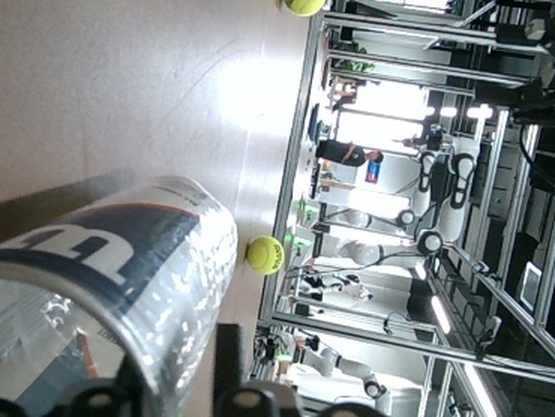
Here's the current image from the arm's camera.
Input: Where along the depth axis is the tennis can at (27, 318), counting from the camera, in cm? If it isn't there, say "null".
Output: Somewhere near 20 cm.
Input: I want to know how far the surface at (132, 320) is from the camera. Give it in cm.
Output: About 13 cm.
